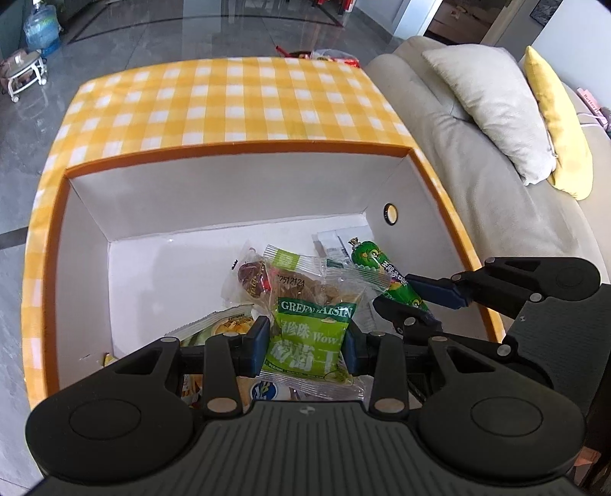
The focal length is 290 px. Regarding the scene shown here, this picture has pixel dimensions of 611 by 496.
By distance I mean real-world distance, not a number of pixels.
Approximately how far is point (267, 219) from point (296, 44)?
1.618 m

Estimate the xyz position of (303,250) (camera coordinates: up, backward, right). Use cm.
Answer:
(0.4, -29.1, -0.3)

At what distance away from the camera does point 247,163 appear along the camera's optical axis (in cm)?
20.5

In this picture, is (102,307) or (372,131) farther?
(372,131)

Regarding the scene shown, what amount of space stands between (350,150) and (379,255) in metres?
0.091

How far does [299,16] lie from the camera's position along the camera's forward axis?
5.319ft

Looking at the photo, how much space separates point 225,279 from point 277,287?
0.420ft

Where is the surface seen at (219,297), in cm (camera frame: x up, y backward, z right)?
(-3.9, -25.0, -8.0)

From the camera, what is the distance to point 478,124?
1.752 ft

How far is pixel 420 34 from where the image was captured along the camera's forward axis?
1.611 meters

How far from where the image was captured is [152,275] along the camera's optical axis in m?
0.240

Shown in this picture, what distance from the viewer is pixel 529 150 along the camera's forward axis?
46.1 centimetres

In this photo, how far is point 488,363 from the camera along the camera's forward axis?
0.071m

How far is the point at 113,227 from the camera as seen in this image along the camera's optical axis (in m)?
0.221

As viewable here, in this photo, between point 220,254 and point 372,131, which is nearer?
point 220,254

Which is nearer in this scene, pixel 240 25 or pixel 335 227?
pixel 335 227

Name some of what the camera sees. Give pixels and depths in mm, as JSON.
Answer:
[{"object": "green raisin packet", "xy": [310, 336], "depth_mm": 129}]

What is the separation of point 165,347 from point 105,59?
1737mm
